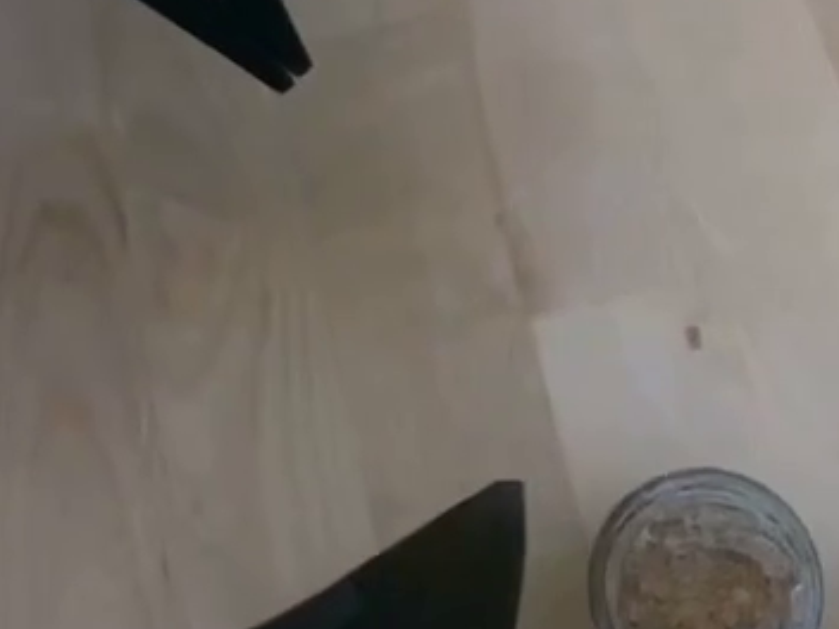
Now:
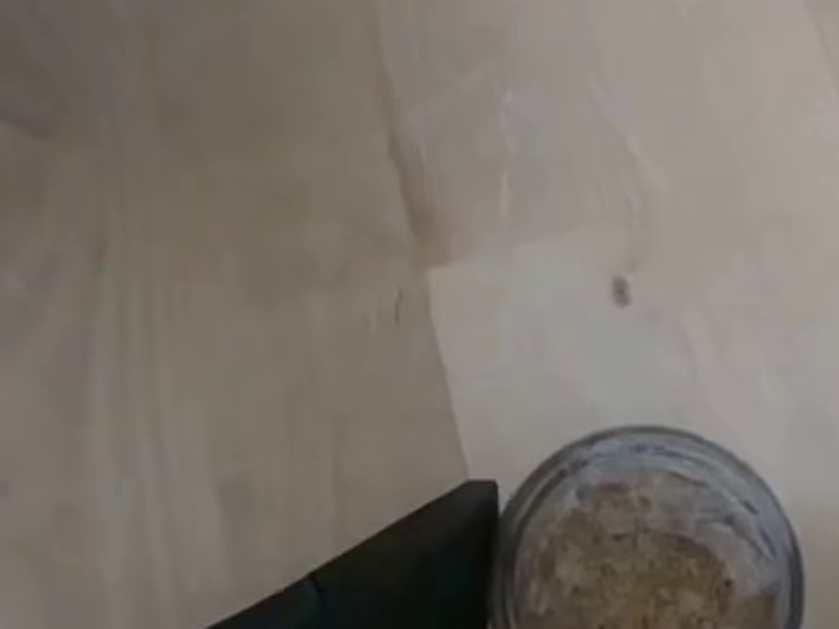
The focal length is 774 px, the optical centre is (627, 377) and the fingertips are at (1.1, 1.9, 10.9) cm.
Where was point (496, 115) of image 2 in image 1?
[584, 194]
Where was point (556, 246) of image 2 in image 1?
[638, 299]
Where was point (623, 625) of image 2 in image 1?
[695, 620]
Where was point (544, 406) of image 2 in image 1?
[634, 431]
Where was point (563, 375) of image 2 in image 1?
[648, 406]
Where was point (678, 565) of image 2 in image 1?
[730, 570]
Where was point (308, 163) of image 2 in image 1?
[430, 233]
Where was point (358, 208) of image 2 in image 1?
[473, 269]
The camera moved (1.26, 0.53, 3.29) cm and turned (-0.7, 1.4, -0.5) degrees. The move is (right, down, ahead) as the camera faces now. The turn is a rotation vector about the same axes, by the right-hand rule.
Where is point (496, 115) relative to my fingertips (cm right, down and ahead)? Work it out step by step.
Same point in image 1: (584, 194)
Lens distortion: small
With the camera's turn undone = (584, 194) rotated by (0.7, -1.4, 0.5) degrees = (566, 183)
Shift in x = 566 - 496 = 70 px
Pixels from centre = 566 - 627 = -61 px
Depth = (focal length * move right - pixels from centre * move ahead) / shift = (774 * 1.26 - (-61) * 3.29) / 70 = (975.24 - (-200.69)) / 70 = 1175.93 / 70 = 16.8 cm
Right of the camera = (x - centre x) * depth / focal length = (496 - 627) * 16.8 / 774 = -2.8 cm
Down from the camera = (y - centre y) * depth / focal length = (115 - 377) * 16.8 / 774 = -5.7 cm
From the fingertips = (right, down, depth) - fingertips = (-2.8, -5.7, 16.8) - (1.1, 1.9, 10.9) = (-3.9, -7.6, 5.9) cm
Between the fingers? no
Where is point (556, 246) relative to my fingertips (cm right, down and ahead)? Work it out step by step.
Same point in image 1: (638, 299)
Lens distortion: small
With the camera's turn undone = (638, 299) rotated by (0.7, -1.4, 0.5) degrees = (620, 289)
Shift in x = 620 - 556 = 64 px
Pixels from centre = 620 - 627 = -7 px
Depth = (focal length * move right - pixels from centre * move ahead) / shift = (774 * 1.26 - (-7) * 3.29) / 64 = (975.24 - (-23.03)) / 64 = 998.27 / 64 = 15.6 cm
Right of the camera = (x - centre x) * depth / focal length = (556 - 627) * 15.6 / 774 = -1.4 cm
Down from the camera = (y - centre y) * depth / focal length = (246 - 377) * 15.6 / 774 = -2.6 cm
From the fingertips = (right, down, depth) - fingertips = (-1.4, -2.6, 15.6) - (1.1, 1.9, 10.9) = (-2.5, -4.5, 4.7) cm
Between the fingers? no
